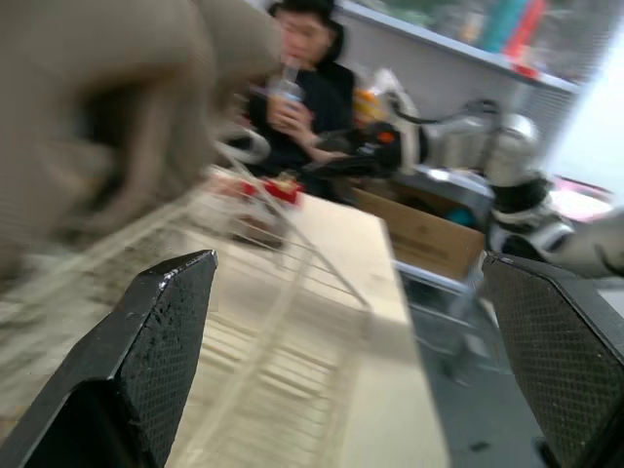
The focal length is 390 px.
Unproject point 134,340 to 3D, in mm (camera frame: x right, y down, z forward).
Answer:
(-29, 17, 61)

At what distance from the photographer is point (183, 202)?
231 mm

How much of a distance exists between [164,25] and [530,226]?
0.462m

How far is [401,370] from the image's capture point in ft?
1.421

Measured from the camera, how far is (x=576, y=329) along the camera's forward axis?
0.067 m

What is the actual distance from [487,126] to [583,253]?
17.4 cm

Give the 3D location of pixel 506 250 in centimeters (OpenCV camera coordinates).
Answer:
(24.4, 1.9, 48.7)

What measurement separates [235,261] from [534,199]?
1.219ft

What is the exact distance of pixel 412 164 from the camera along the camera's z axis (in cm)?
44.3

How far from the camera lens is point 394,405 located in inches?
15.20

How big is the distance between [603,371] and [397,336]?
43.7 cm

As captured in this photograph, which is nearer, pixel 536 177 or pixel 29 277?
pixel 29 277

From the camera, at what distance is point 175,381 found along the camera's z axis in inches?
2.99

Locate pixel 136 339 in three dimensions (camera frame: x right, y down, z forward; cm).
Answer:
(-2.8, 1.7, 6.1)

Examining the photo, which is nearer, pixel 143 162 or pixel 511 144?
pixel 143 162

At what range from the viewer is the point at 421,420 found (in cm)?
38.0

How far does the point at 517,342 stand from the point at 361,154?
1.257 ft

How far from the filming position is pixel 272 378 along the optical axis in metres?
0.366

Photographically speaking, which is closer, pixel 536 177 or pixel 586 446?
pixel 586 446

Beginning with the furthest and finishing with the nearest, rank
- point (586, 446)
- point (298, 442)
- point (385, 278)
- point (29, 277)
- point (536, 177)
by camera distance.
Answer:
point (385, 278), point (536, 177), point (298, 442), point (29, 277), point (586, 446)

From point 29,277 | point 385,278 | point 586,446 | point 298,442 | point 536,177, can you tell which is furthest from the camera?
point 385,278

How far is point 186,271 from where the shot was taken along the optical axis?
0.081 m
